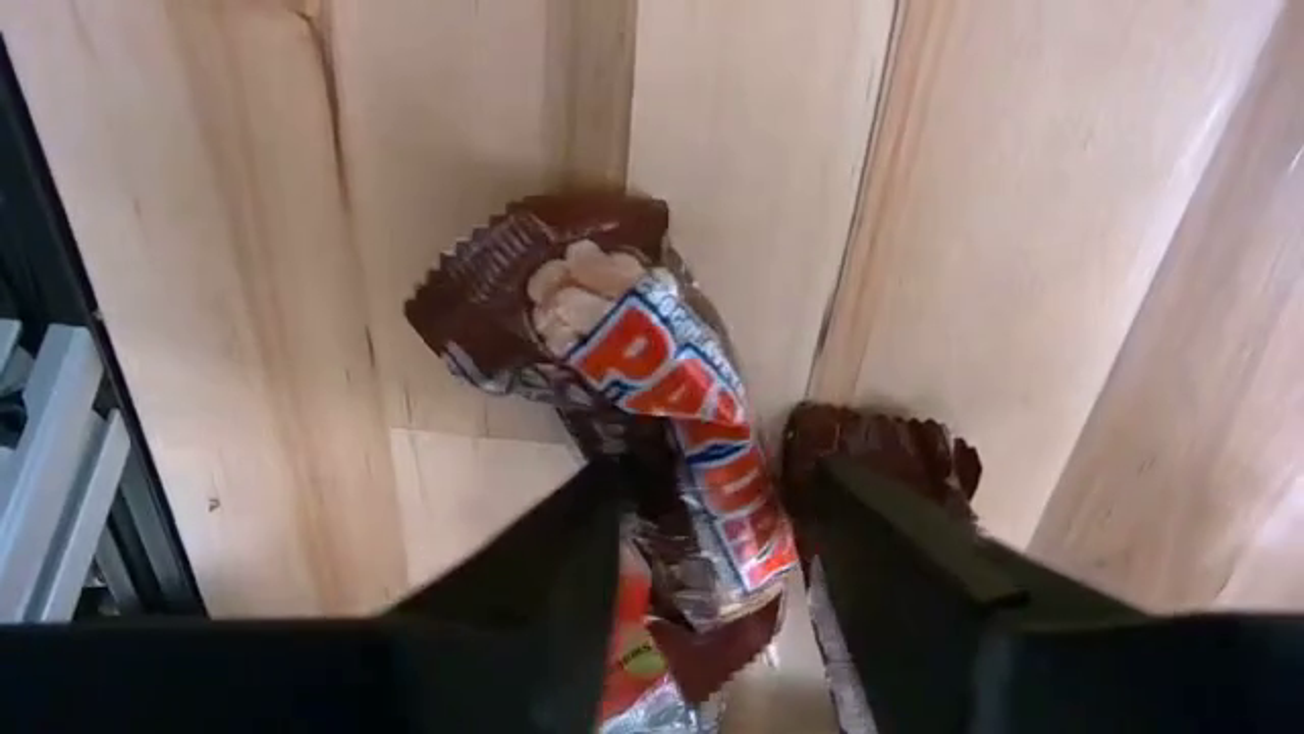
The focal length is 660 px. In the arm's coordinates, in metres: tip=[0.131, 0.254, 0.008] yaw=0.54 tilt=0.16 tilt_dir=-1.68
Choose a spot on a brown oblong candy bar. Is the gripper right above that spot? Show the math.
Brown oblong candy bar: pixel (563, 315)
Where the gripper would land: (728, 480)
Gap right in the picture ≈ -0.023 m
Gap up in the picture ≈ 0.032 m
Picture right, in the arm's axes = (cos(yaw), sin(yaw)) = (cos(0.54), sin(0.54)) = (0.858, 0.514)
Picture up, in the arm's axes = (-sin(yaw), cos(yaw)) = (-0.514, 0.858)
Move = gap right * picture right + gap up * picture up = -0.023 * (0.858, 0.514) + 0.032 * (-0.514, 0.858) = (-0.036, 0.016) m
Target = tip + move = (0.131, 0.254) + (-0.036, 0.016) = (0.095, 0.270) m
Length of the move = sqrt((-0.036)^2 + 0.016^2) = 0.039 m
Lined up (within 0.02 m)? 0.039 >= 0.02, so no
